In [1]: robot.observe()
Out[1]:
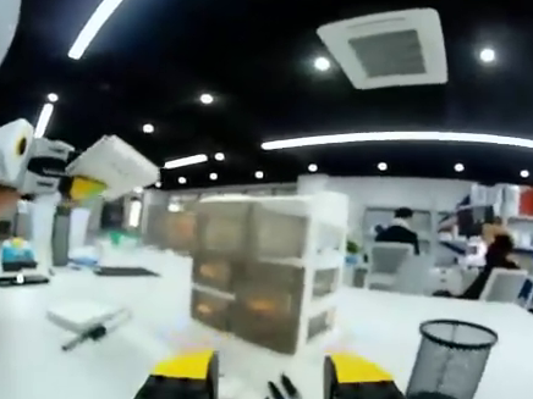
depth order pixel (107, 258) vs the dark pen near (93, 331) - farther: Pixel (107, 258).
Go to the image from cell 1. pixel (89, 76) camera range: 99.8 inches.
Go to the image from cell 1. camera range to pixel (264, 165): 232.2 inches.
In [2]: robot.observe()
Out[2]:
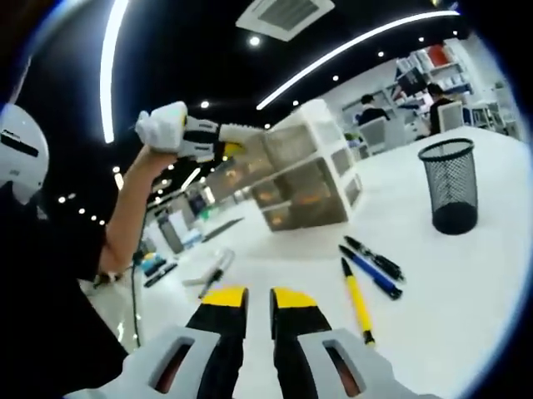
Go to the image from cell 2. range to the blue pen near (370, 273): 6.2 inches.
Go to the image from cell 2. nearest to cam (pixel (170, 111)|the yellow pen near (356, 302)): The yellow pen near (356, 302).
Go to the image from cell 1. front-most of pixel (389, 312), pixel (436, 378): Pixel (436, 378).
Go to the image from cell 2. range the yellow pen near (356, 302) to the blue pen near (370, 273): 1.7 inches.
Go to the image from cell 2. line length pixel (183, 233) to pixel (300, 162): 56.3 inches.
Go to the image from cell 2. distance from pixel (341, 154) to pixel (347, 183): 2.6 inches.
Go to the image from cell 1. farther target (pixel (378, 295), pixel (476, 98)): Pixel (476, 98).
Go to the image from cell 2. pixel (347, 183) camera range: 13.1 inches.
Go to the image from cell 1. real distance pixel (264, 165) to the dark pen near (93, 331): 224.5 inches.
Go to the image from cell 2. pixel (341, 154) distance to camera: 13.6 inches.
